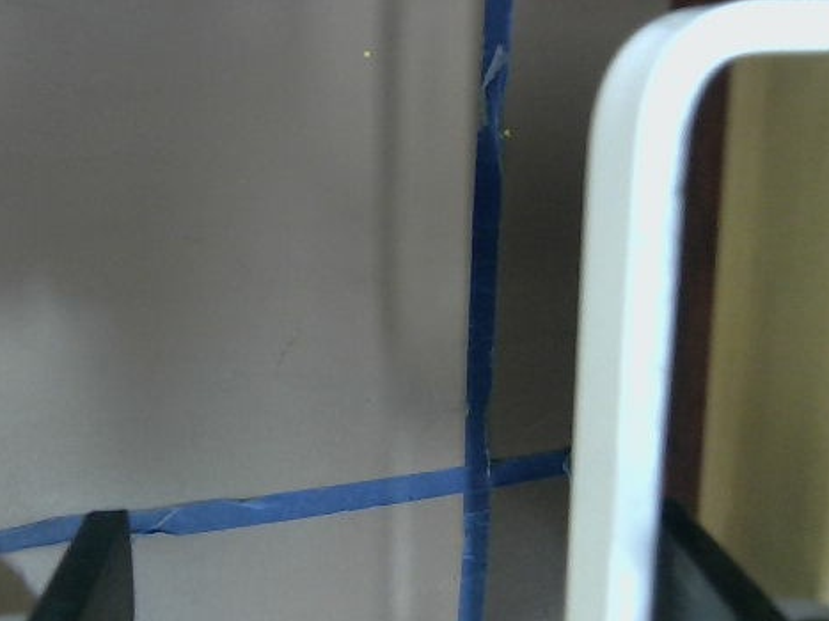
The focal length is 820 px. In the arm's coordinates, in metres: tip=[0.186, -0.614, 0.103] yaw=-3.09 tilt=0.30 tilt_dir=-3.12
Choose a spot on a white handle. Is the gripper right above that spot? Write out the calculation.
White handle: at (655, 78)
Spot straight below the gripper: (253, 372)
Offset right in the image ≈ 0.025 m
Offset up in the image ≈ 0.082 m
Image right, in the arm's axes = (cos(yaw), sin(yaw)) = (cos(-3.09), sin(-3.09)) = (-0.999, -0.052)
Image up, in the arm's axes = (-sin(yaw), cos(yaw)) = (0.052, -0.999)
Move = offset right * image right + offset up * image up = 0.025 * (-0.999, -0.052) + 0.082 * (0.052, -0.999) = (-0.021, -0.083) m
Goal = tip + move = (0.186, -0.614) + (-0.021, -0.083) = (0.165, -0.697) m
Distance to move = sqrt((-0.021)^2 + (-0.083)^2) = 0.086 m
Lined up (within 0.02 m)? 0.086 >= 0.02, so no
